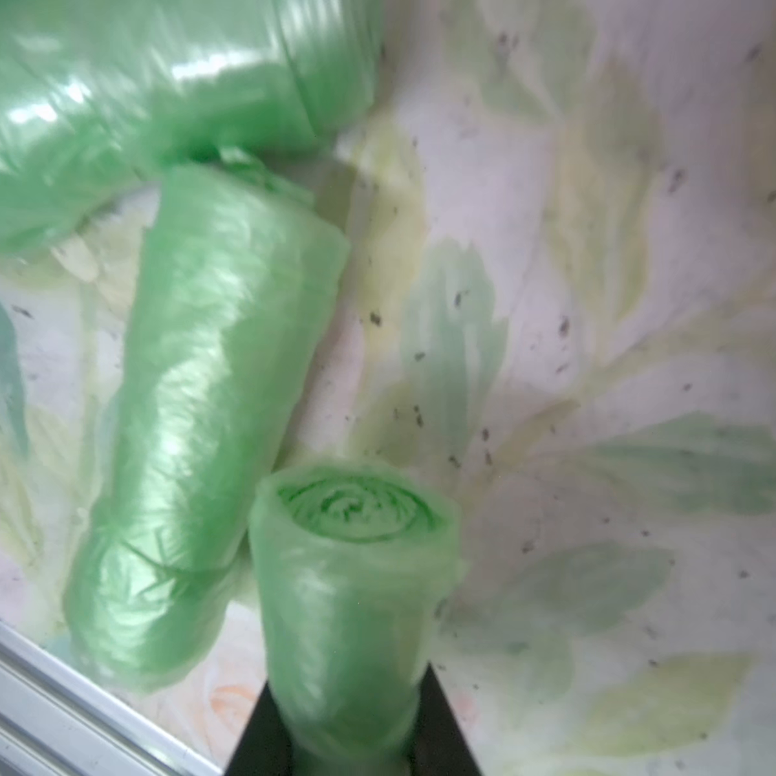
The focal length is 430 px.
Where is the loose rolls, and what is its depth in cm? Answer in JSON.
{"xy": [200, 430], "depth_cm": 8.4}
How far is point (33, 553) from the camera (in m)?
0.145
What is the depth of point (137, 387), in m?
0.086
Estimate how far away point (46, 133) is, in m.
0.079
